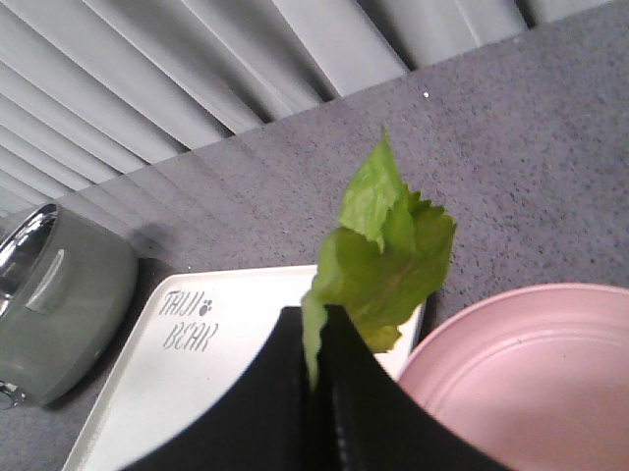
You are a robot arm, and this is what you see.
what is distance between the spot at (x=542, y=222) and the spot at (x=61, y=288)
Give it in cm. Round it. 48 centimetres
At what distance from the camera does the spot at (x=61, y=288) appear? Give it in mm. 535 millimetres
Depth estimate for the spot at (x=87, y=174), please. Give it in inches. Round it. 42 inches
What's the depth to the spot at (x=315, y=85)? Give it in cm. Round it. 61 centimetres
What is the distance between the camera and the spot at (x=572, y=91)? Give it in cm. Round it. 40 centimetres
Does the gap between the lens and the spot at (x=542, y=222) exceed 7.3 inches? yes
